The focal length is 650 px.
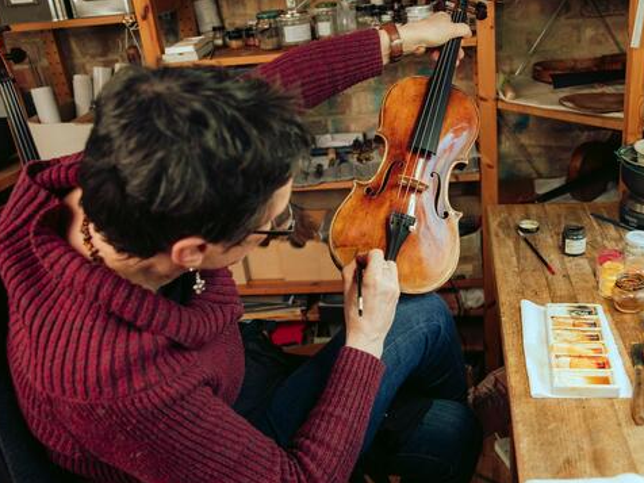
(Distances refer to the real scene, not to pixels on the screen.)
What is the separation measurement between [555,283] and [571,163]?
0.90 metres

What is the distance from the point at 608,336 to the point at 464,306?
1295mm

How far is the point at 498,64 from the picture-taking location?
7.64 ft

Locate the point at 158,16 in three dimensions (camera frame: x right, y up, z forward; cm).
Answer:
(-55, 76, 225)

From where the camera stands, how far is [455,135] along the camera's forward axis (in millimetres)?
1614

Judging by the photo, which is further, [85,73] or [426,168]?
[85,73]

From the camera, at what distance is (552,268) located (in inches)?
53.3

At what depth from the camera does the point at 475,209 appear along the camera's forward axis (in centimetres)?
260

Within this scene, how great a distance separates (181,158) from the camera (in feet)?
2.54

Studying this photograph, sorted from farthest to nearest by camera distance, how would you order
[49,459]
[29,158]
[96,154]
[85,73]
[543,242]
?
[85,73]
[29,158]
[543,242]
[49,459]
[96,154]

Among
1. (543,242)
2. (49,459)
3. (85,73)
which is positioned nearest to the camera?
(49,459)

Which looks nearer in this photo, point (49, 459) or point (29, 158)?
point (49, 459)

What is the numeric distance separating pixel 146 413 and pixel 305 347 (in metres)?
1.65

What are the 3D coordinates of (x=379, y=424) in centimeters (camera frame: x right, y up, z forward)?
(11, -35, 126)

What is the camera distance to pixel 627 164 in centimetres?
144

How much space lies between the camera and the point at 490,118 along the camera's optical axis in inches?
80.3

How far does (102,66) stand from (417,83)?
4.77ft

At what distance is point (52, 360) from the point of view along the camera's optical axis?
34.0 inches

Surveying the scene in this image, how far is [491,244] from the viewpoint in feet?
5.00

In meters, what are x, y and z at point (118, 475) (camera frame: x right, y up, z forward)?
(-0.30, -0.35, 1.00)

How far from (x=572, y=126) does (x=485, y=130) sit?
1.79ft

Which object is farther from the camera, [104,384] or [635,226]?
[635,226]

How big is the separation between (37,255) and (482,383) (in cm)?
121
